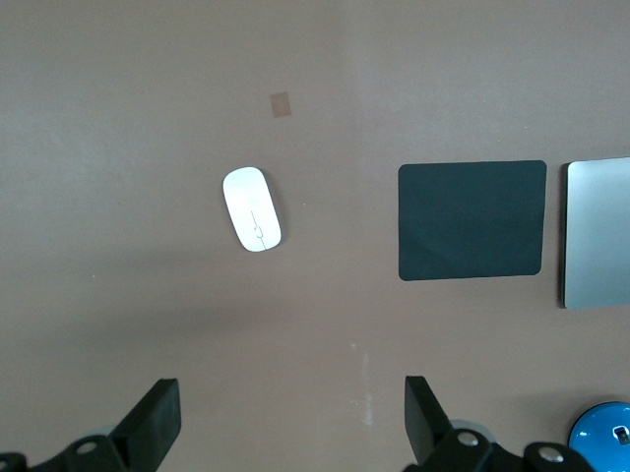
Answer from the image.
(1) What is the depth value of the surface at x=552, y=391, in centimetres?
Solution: Approx. 58.7 centimetres
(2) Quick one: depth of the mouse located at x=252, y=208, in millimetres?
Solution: Approx. 511 millimetres
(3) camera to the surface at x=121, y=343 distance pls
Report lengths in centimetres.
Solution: Approx. 54.7 centimetres
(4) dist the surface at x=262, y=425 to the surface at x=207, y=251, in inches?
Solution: Approx. 11.1 inches
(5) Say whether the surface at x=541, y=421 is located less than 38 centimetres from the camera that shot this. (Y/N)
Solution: N
